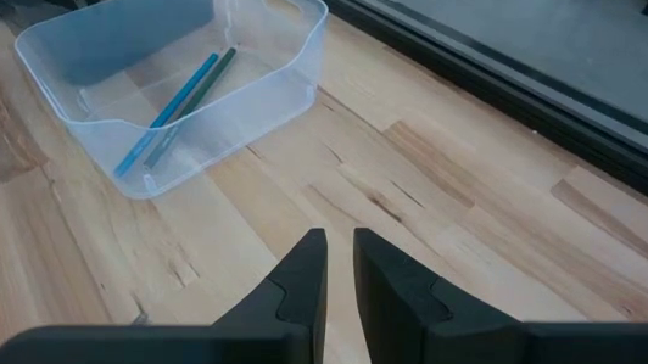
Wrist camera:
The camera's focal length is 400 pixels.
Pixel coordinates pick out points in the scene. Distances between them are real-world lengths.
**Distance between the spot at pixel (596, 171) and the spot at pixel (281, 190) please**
0.231 metres

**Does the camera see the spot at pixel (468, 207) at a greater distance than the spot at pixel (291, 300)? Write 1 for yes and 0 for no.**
1

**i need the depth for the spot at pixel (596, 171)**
0.299 metres

